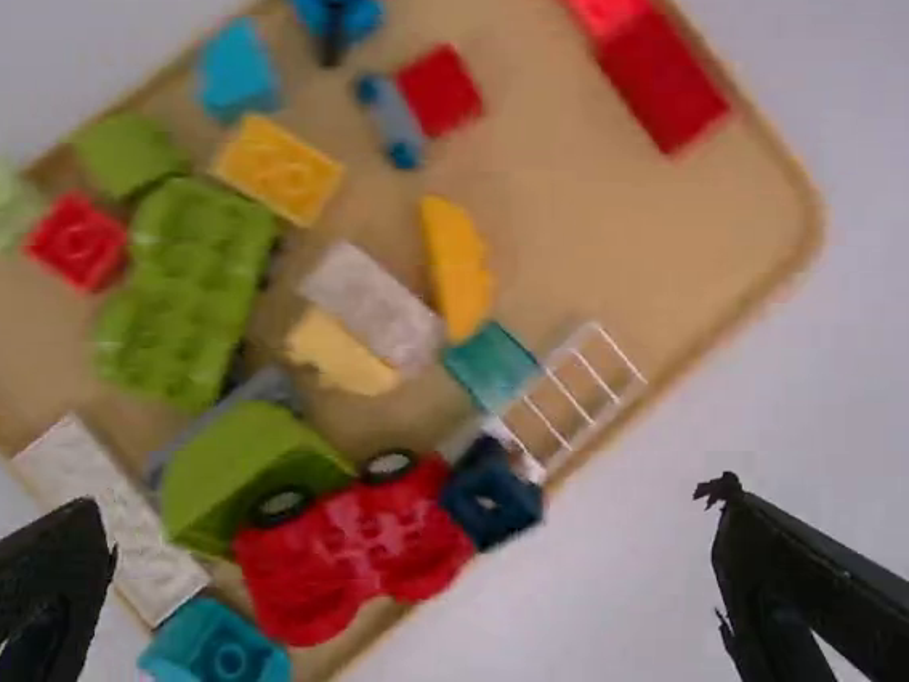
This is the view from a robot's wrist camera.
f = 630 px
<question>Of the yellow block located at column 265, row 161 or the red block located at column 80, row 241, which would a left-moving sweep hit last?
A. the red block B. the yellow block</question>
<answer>A</answer>
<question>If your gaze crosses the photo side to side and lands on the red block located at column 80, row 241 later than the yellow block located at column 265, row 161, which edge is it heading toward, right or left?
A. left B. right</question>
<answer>A</answer>
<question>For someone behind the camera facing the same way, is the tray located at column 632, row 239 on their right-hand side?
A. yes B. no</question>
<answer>A</answer>
